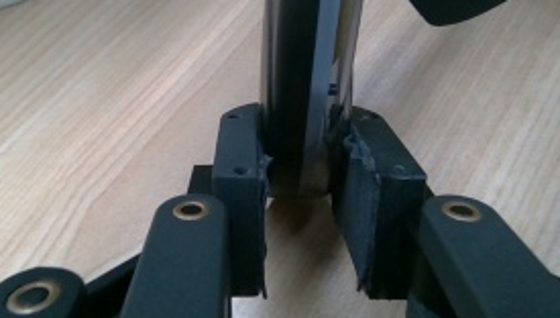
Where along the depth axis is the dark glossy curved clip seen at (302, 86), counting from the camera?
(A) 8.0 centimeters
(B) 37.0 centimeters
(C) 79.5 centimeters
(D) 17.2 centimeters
(A) 8.0 centimeters
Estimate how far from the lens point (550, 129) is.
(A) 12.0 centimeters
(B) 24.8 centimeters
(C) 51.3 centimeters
(A) 12.0 centimeters
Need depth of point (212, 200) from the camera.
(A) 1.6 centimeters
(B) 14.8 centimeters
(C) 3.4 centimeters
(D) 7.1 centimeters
(D) 7.1 centimeters
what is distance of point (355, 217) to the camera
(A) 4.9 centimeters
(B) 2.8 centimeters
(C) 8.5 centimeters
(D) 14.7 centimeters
(C) 8.5 centimeters
